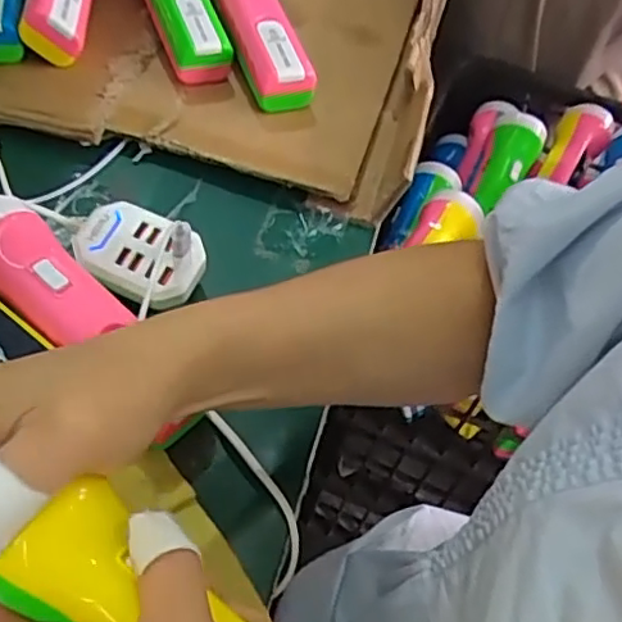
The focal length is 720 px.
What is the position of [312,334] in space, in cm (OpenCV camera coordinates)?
(0.0, 1.0, 29.8)

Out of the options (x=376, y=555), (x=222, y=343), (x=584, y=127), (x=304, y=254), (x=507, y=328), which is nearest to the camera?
(x=222, y=343)

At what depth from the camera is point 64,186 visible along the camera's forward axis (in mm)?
471

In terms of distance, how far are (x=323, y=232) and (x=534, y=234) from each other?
0.655 feet

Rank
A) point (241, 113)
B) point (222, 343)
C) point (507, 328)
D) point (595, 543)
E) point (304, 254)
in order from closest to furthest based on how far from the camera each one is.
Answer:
point (595, 543) < point (222, 343) < point (507, 328) < point (304, 254) < point (241, 113)

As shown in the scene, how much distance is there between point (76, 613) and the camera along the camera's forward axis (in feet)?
0.67

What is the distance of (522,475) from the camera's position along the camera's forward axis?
0.951 feet

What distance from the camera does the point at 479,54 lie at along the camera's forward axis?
784 mm

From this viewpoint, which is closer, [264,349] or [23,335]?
[264,349]

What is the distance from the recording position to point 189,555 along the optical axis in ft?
0.69

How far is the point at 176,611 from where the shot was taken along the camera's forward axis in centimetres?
19.9

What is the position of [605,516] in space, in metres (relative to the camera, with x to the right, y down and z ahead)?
(0.094, 0.067, 0.235)

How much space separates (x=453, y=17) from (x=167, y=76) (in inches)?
13.07

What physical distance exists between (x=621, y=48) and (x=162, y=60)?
1.704 ft

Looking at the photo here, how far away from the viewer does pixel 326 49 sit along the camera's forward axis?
0.61 m

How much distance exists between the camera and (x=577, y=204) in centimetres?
31.3

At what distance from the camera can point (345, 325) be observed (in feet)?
1.00

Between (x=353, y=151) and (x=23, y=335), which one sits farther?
(x=353, y=151)

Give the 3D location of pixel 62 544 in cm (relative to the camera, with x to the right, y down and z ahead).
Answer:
(-7.7, 7.2, 21.0)

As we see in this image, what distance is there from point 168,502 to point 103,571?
0.14 m

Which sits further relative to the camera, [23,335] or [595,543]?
[23,335]

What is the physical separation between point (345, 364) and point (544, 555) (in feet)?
0.36

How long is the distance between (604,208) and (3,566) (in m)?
0.26
